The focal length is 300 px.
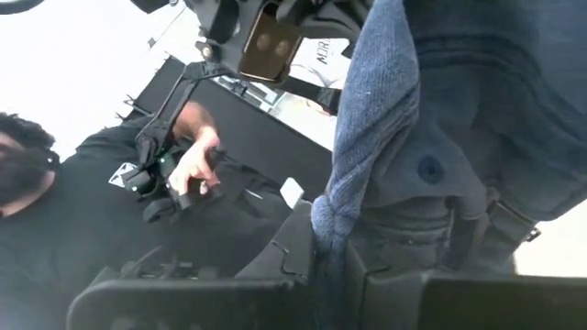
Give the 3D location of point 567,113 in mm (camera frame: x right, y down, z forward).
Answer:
(105, -21, 112)

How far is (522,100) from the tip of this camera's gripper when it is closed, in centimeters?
9.3

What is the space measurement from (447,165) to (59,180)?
0.794 meters

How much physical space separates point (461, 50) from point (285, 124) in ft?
7.578

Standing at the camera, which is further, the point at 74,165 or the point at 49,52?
the point at 49,52

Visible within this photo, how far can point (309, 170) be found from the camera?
2.426 meters

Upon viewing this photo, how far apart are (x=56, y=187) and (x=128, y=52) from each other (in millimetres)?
2978

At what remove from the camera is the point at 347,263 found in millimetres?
77

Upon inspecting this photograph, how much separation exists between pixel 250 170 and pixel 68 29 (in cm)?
256.9

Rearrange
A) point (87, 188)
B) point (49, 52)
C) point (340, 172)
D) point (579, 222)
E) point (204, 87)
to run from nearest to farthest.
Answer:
point (340, 172)
point (579, 222)
point (87, 188)
point (204, 87)
point (49, 52)

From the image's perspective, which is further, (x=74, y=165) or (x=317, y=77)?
(x=317, y=77)

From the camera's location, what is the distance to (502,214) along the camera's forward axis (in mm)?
136

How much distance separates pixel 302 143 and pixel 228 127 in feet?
2.013

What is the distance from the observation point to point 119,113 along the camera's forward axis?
202.0 centimetres

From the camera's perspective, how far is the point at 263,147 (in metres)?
2.291

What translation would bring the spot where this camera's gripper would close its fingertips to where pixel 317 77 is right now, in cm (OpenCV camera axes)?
(12.3, -46.2, 135.4)

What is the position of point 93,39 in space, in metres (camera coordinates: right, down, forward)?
(-1.961, -1.266, 2.916)

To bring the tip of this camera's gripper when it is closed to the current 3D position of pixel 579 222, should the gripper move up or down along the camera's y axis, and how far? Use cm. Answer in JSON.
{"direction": "down", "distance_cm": 3.6}

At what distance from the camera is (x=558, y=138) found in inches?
4.59

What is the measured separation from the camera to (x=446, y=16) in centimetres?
10.8

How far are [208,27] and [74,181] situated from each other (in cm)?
67.5

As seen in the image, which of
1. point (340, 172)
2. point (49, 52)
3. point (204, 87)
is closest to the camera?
point (340, 172)

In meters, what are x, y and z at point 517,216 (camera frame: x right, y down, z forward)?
(0.105, 0.023, 0.136)

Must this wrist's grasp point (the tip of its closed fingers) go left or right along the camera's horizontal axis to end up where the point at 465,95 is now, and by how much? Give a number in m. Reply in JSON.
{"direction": "right", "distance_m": 0.058}

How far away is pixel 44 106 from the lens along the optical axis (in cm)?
246.0

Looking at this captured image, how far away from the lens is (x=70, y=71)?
267.3cm

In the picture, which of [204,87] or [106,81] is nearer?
[204,87]
